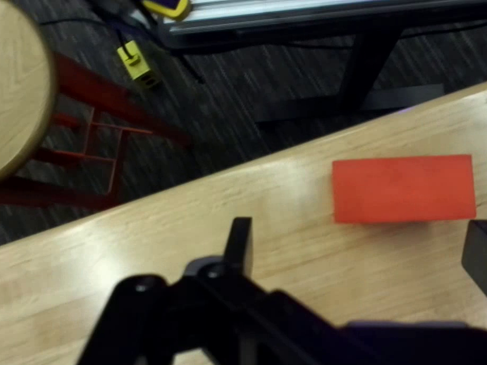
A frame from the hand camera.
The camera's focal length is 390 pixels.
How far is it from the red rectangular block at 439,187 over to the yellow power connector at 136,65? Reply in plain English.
The distance separating the red rectangular block at 439,187 and the yellow power connector at 136,65 is roughly 50.1 inches.
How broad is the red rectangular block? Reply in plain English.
The width across the red rectangular block works out to 1.5 inches.
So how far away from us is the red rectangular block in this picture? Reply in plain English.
The distance between the camera and the red rectangular block comes out to 8.8 inches.
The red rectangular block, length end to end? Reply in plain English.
Measured along its longest side, the red rectangular block is about 3.2 inches.
